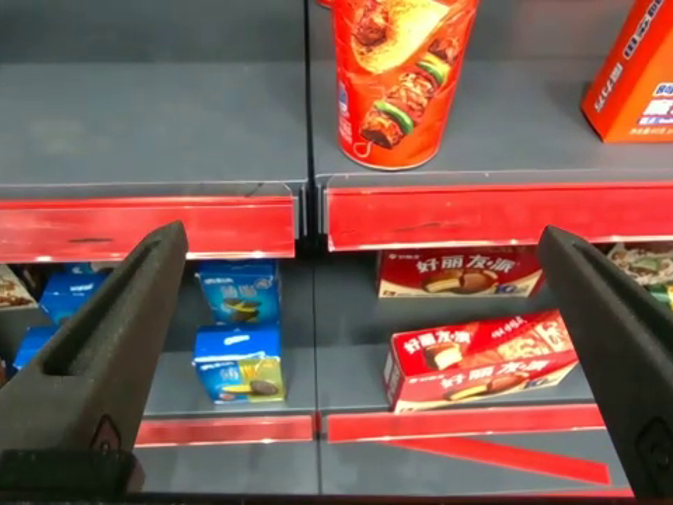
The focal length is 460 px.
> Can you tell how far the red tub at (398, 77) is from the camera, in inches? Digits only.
9.6
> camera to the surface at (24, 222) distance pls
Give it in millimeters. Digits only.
275
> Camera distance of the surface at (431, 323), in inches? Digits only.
24.0
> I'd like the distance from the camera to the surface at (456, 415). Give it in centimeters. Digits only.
55.3
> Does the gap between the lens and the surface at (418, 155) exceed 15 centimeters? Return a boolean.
true
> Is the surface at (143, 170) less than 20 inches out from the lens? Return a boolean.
true
